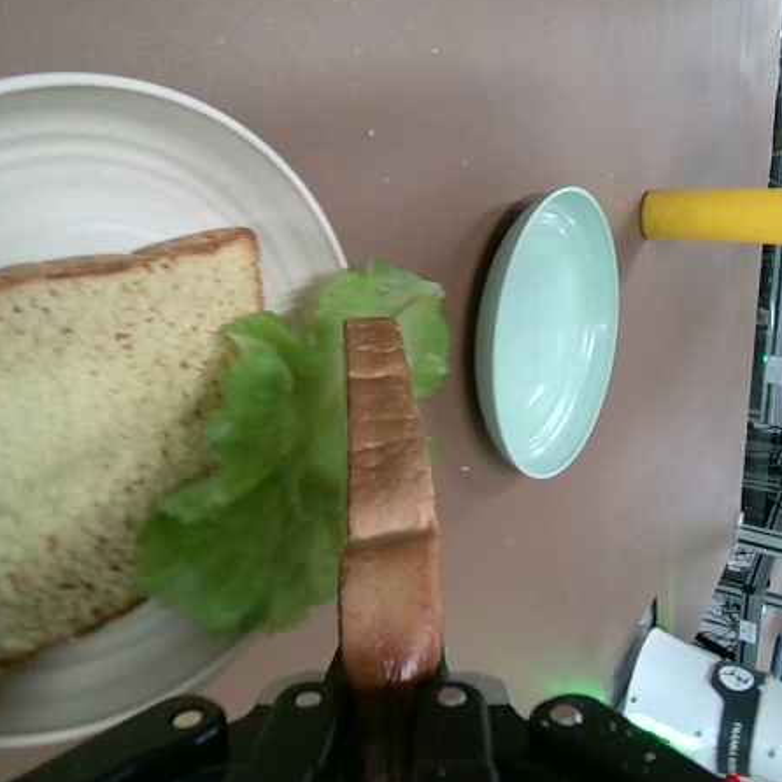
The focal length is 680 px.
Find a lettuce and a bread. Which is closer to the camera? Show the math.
Lettuce: pixel (242, 546), depth ≈ 24.1 cm
Bread: pixel (42, 393), depth ≈ 19.1 cm
Depths: 19.1 < 24.1
Closer: bread
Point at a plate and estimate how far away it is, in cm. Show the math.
Location: (546, 337)
Edge pixels: (529, 473), (564, 188)
Apparent span = sqrt((564 - 529)^2 + (473 - 188)^2) = 287 px
Real span ≈ 19.5 cm
Distance from the camera = focal length * real span / apparent span = 680 * 19.5 / 287 = 46.2 cm
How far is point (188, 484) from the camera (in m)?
0.230
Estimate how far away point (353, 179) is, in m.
0.315
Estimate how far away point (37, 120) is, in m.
0.189
